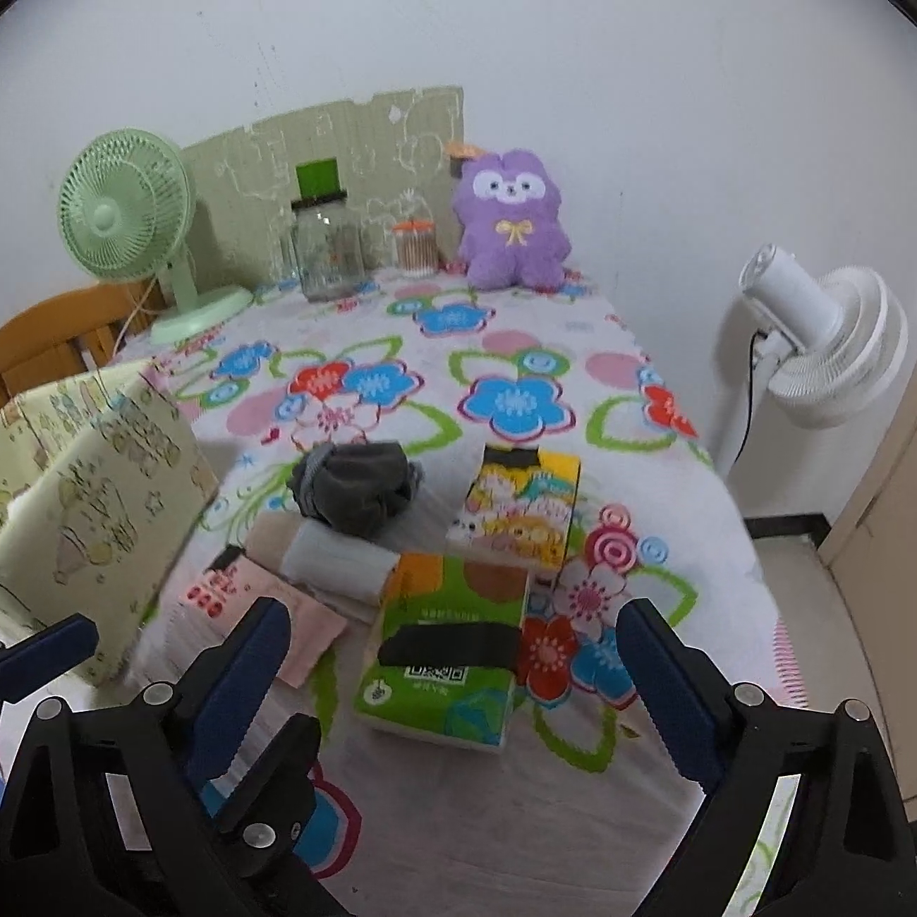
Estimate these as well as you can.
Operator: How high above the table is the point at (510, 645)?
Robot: 24 millimetres
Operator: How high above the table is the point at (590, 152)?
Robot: 179 millimetres
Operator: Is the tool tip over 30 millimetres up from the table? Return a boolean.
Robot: true
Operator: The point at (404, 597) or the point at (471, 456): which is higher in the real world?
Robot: the point at (404, 597)
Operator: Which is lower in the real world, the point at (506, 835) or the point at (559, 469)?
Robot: the point at (506, 835)
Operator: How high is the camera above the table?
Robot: 168 millimetres
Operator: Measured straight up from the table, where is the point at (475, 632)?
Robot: 26 millimetres
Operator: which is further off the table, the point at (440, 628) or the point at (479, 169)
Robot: the point at (479, 169)
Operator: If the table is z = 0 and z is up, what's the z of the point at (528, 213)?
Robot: 92 millimetres
